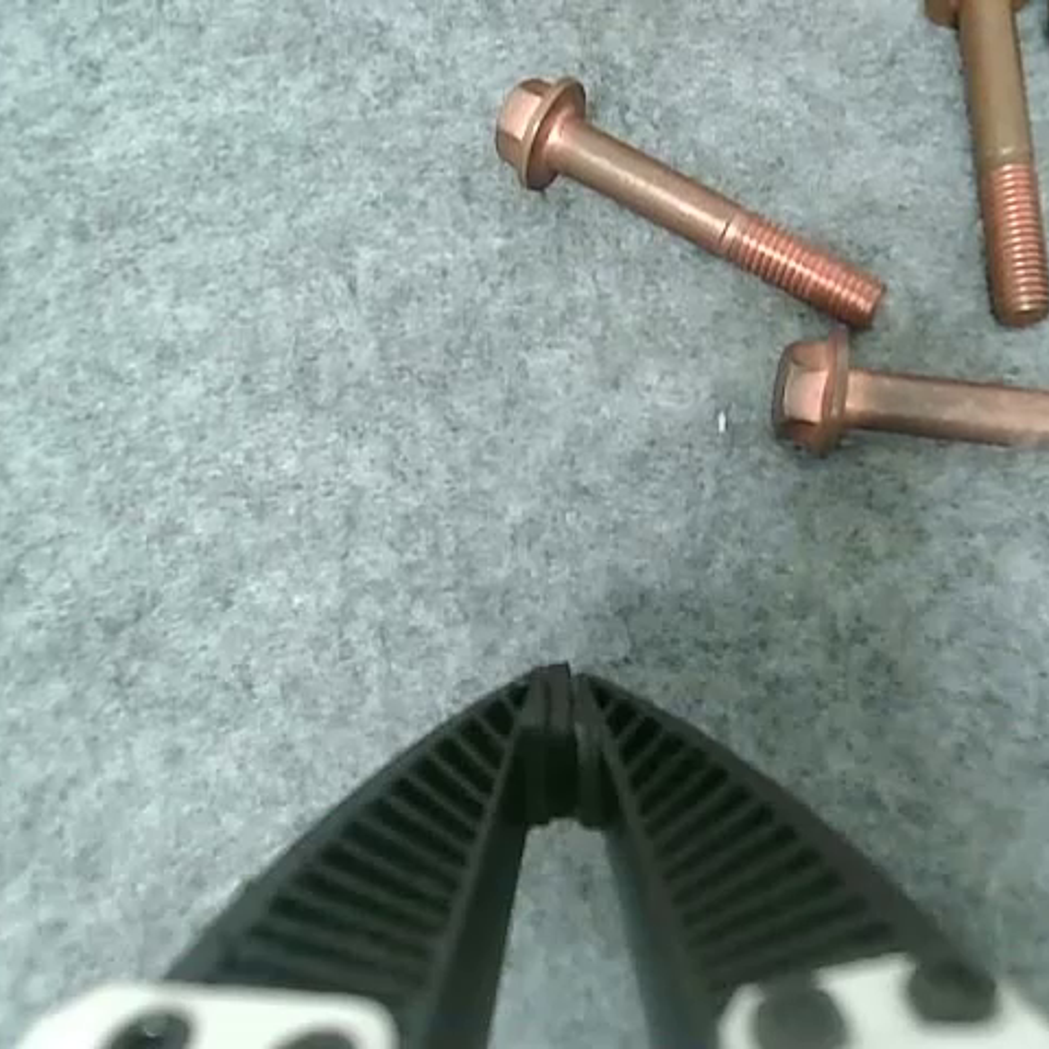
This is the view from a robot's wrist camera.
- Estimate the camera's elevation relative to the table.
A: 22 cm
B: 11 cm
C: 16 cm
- C
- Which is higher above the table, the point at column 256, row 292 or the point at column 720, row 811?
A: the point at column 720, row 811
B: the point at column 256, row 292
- A
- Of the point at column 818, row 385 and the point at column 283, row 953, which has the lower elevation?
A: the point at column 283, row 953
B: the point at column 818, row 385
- B
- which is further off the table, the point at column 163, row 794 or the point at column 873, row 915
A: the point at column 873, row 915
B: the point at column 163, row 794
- A
